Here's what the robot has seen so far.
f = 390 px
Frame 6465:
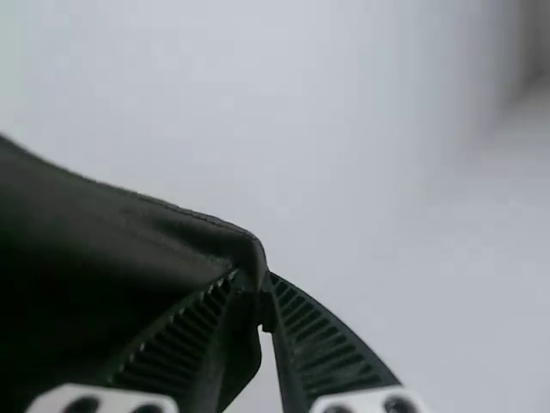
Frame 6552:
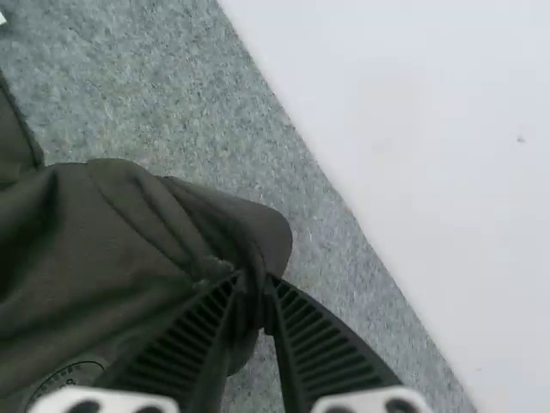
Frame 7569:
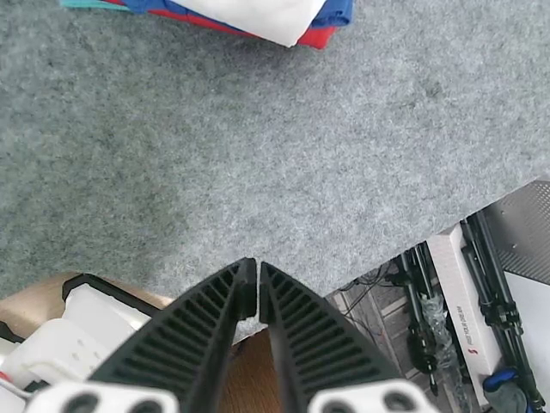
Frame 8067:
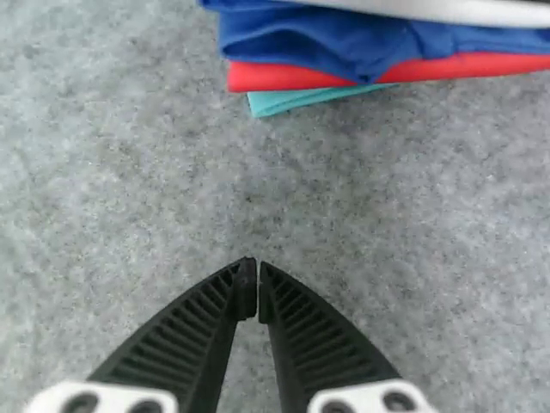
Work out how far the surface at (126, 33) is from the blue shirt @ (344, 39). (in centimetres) 9.5 cm
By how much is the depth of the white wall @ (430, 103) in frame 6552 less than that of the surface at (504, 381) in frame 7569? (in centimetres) 90.6 cm
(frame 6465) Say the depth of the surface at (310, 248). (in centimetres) 48.3 cm
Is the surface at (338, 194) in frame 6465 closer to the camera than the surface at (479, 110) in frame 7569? No
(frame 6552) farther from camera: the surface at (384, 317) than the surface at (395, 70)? Yes
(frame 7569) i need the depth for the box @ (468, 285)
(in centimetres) 106.8 cm
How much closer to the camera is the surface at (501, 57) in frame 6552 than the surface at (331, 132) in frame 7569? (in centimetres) 5.7 cm
